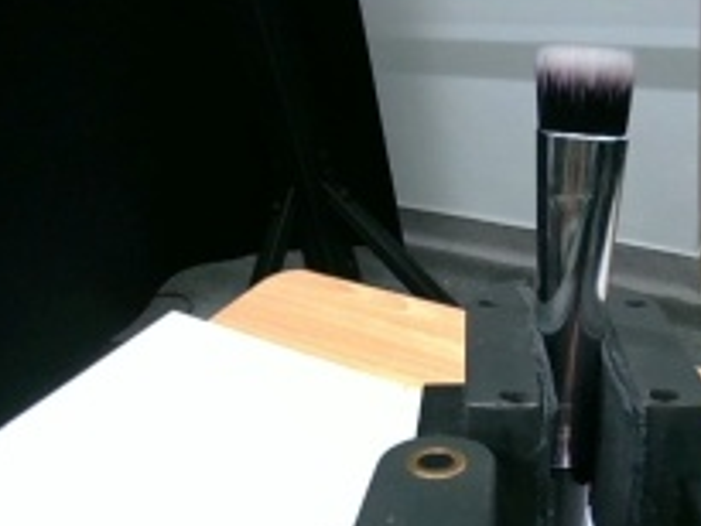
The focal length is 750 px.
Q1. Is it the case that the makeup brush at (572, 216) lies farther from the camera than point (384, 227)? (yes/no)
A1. No.

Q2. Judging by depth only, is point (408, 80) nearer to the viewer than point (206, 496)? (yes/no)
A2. No.

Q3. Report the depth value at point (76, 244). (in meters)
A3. Approximately 1.42 m.

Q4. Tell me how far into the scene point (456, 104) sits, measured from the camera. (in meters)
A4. Approximately 1.56 m.

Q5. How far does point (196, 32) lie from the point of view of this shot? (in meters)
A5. Approximately 1.49 m.

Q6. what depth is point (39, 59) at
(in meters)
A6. Approximately 1.32 m.

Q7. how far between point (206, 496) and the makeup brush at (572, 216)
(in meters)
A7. Approximately 0.32 m.

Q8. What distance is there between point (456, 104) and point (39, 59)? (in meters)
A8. Approximately 0.75 m.

